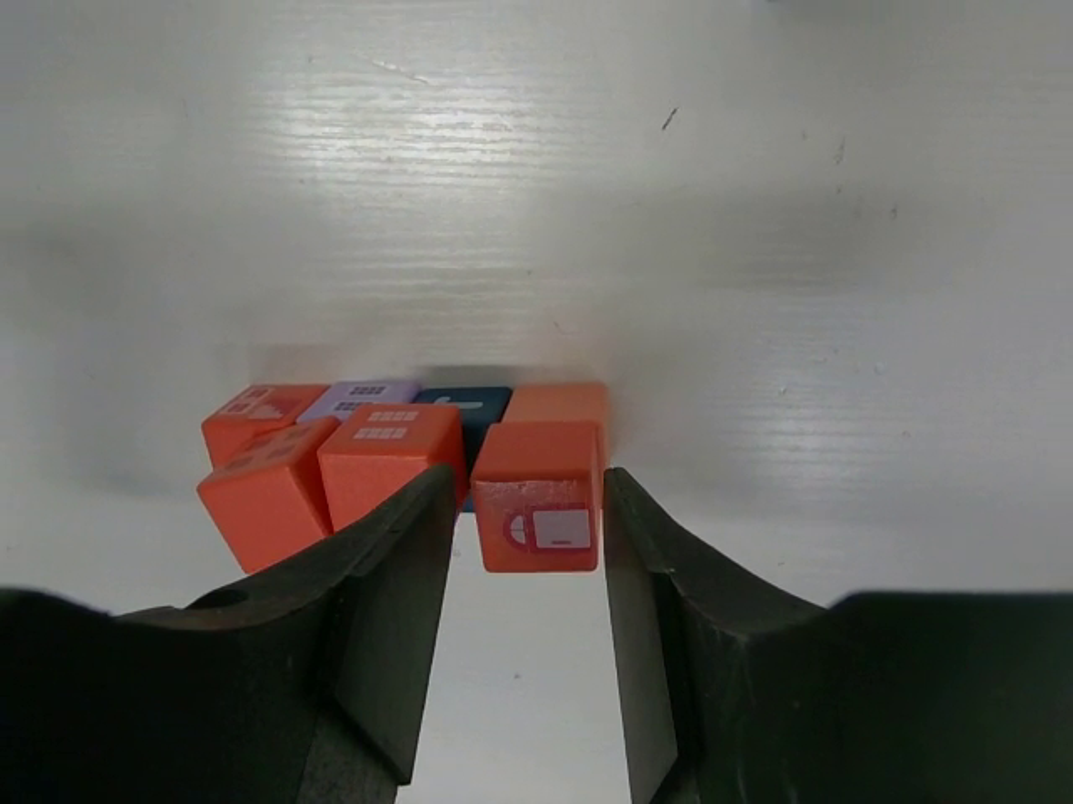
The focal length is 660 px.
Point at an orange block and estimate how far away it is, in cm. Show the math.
Position in the image: (540, 496)
Edge pixels: (538, 421), (538, 572)
Size in pixels = 572 - 421 = 151 px
Real size ≈ 3.9 cm
Distance from the camera = focal length * real size / size in pixels = 660 * 3.9 / 151 = 17.0 cm
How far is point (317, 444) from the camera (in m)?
0.17
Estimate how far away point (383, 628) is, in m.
0.09
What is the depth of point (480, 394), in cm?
20.7
